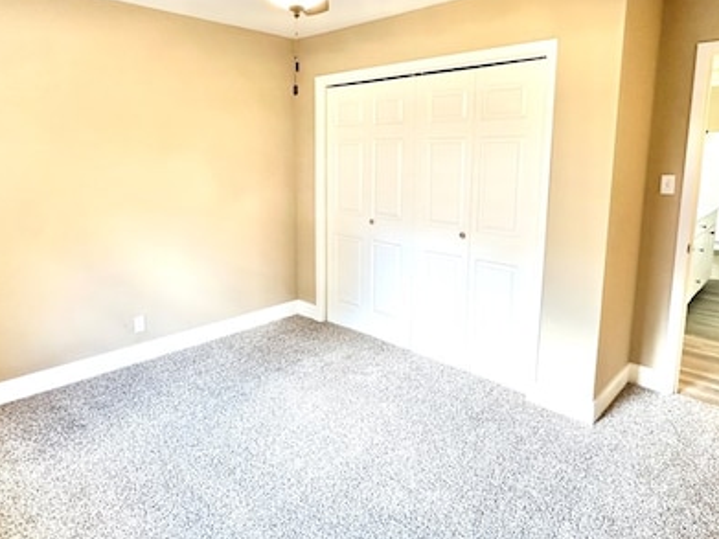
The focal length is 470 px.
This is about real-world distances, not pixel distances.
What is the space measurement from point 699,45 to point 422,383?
8.65 ft

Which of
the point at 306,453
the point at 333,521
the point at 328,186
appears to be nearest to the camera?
the point at 333,521

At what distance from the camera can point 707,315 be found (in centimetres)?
462

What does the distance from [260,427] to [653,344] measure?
98.9 inches

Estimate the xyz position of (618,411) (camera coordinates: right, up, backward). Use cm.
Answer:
(152, -81, -294)

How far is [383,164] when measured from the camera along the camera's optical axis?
11.7 feet

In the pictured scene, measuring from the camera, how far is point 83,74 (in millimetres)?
2789

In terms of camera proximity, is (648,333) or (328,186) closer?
(648,333)

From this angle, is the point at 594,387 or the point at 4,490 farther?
the point at 594,387

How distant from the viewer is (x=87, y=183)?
295 cm

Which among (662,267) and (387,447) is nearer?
(387,447)

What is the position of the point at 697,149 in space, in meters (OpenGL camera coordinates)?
(2.01, 0.73, -2.81)

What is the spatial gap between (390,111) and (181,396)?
2.42 metres

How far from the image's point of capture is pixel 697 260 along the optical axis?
4696 millimetres

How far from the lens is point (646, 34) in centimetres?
260

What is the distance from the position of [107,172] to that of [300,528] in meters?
2.43

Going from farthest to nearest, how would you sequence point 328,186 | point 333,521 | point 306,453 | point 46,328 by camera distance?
1. point 328,186
2. point 46,328
3. point 306,453
4. point 333,521

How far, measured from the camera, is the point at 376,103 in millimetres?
3493

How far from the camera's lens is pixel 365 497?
2.20m

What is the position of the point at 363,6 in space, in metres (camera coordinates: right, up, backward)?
(0.02, 1.79, -3.00)

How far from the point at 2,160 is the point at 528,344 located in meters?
3.32

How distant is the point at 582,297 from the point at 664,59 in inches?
60.9

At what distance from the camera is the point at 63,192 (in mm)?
2869
